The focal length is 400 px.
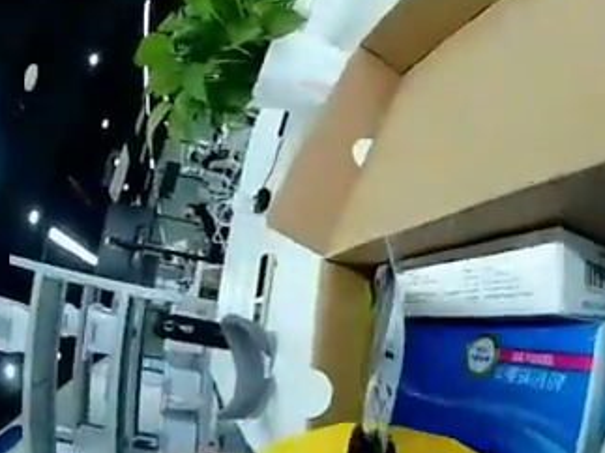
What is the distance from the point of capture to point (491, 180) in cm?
10.7

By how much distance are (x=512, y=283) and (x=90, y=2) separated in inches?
167.56

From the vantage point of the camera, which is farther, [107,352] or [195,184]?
[195,184]

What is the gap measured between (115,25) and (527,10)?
4.694 metres

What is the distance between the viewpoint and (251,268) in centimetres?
96.6

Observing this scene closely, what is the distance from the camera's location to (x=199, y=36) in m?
0.544

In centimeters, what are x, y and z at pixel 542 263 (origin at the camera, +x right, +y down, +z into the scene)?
(7.4, 1.1, 10.6)

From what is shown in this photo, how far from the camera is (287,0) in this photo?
0.554m

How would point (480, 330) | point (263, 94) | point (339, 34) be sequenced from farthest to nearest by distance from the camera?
1. point (339, 34)
2. point (263, 94)
3. point (480, 330)

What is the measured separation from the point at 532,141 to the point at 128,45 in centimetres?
507.5

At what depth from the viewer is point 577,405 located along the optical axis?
8.6cm

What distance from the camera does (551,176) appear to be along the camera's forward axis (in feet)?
0.271

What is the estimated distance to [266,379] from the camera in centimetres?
60.3

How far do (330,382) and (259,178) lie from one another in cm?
101.8

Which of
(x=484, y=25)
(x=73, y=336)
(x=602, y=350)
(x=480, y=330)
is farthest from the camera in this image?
(x=73, y=336)

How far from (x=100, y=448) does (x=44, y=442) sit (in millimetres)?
441

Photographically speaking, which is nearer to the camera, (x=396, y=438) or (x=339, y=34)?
(x=396, y=438)

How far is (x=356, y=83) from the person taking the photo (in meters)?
0.263

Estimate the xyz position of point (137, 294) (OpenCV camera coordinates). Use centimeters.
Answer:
(-89.6, 35.1, 197.9)

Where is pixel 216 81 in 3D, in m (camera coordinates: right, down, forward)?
(-0.134, -0.219, 0.561)

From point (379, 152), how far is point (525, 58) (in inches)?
4.47

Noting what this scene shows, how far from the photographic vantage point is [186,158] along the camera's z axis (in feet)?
19.504

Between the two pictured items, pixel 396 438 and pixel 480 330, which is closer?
pixel 396 438
